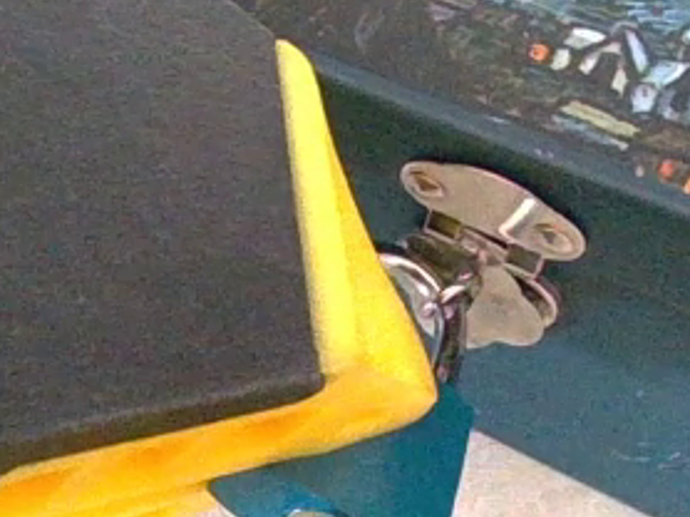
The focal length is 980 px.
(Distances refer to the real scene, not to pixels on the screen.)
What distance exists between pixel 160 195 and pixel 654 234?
5.8 cm

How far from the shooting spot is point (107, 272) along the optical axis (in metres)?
0.06

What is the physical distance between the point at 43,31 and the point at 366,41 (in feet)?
0.17

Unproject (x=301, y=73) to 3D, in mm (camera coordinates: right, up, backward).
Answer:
(-4, 16, -86)

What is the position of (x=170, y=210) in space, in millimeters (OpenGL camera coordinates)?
(-12, 3, -68)

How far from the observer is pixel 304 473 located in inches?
3.52

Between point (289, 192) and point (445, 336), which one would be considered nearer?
point (289, 192)

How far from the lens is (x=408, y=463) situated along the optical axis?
0.10m

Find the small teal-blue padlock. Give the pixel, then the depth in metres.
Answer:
[380, 468], 0.097 metres

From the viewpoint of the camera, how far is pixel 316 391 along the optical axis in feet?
0.23

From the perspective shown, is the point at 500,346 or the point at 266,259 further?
the point at 500,346

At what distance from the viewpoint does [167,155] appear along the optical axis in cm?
7.0

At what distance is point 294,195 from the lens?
7.8 centimetres

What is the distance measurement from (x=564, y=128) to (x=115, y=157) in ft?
0.18

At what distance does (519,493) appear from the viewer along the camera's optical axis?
6.35 inches

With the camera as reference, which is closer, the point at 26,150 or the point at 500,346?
the point at 26,150

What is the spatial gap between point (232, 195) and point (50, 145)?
1.5 cm

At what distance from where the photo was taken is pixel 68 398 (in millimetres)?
54
